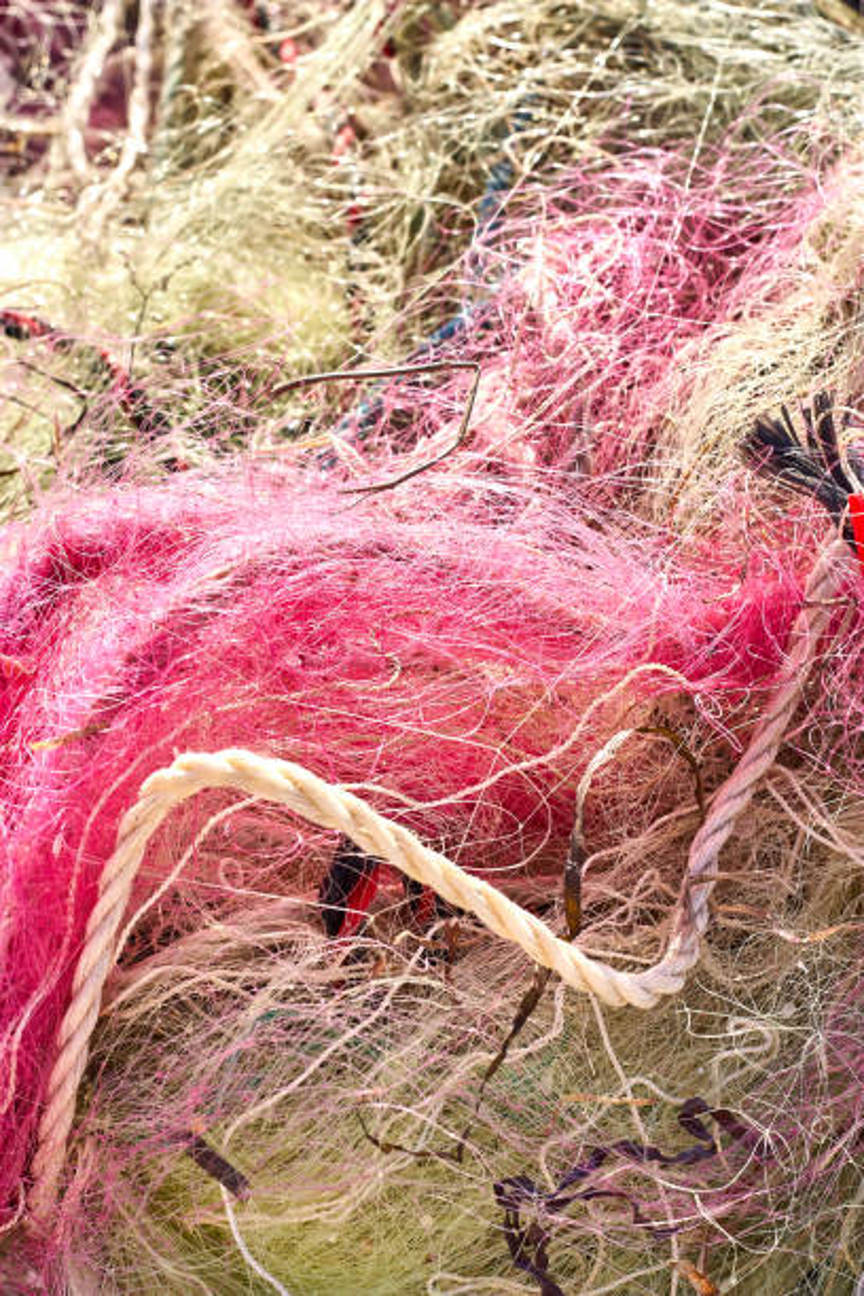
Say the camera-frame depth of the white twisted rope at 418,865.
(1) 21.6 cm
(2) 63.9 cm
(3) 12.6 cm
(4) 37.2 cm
2
